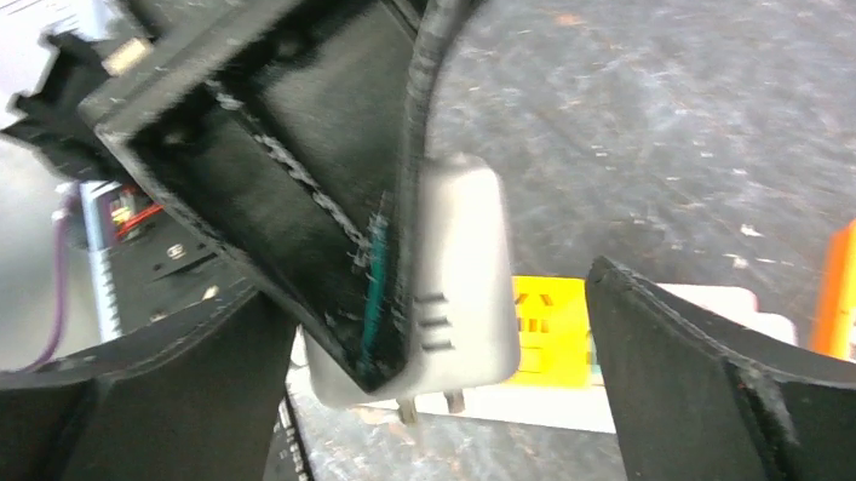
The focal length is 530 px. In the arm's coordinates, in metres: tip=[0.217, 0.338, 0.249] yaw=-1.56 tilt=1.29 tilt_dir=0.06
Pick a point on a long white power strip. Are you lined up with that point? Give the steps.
Long white power strip: at (532, 405)
Spot straight below the gripper: (443, 265)
Offset right in the image ≈ 0.021 m
Offset up in the image ≈ -0.030 m
Image right, in the arm's axes = (cos(yaw), sin(yaw)) = (cos(-1.56), sin(-1.56)) = (0.011, -1.000)
Image up, in the arm's axes = (-sin(yaw), cos(yaw)) = (1.000, 0.011)
Move = offset right × image right + offset up × image up = 0.021 × (0.011, -1.000) + (-0.030) × (1.000, 0.011) = (-0.030, -0.021) m
Goal = tip + move = (0.217, 0.338) + (-0.030, -0.021) = (0.187, 0.317) m
Length of the move = √((-0.030)² + (-0.021)²) = 0.037 m
Lined up (within 0.02 m)? 0.037 ≥ 0.02, so no
